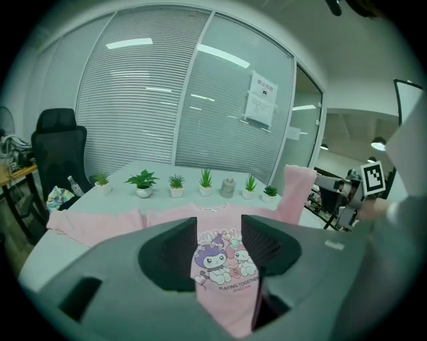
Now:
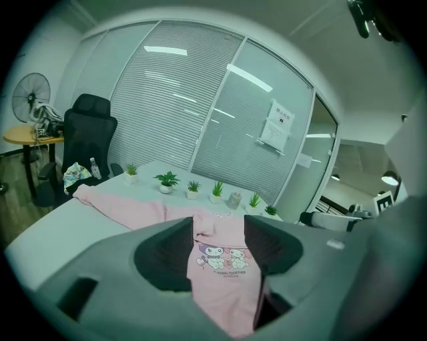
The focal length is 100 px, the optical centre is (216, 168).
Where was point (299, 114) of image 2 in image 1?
[282, 85]
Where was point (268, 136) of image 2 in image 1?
[253, 111]
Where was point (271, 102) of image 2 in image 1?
[250, 74]
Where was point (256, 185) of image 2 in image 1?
[248, 165]
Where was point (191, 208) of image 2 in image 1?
[178, 208]
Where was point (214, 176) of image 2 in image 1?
[201, 165]
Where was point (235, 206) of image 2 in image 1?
[230, 193]
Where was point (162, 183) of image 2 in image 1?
[138, 186]
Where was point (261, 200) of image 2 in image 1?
[258, 181]
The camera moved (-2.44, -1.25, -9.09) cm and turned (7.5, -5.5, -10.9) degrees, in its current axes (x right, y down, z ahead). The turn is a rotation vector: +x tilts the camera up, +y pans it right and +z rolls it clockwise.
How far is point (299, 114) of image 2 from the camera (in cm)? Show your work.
In image 1: (282, 85)
Lens distortion: too large to triangulate
Depth ≈ 91.0 cm
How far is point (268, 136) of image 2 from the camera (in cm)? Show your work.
In image 1: (253, 111)
Lens distortion: too large to triangulate
Depth ≈ 92.3 cm
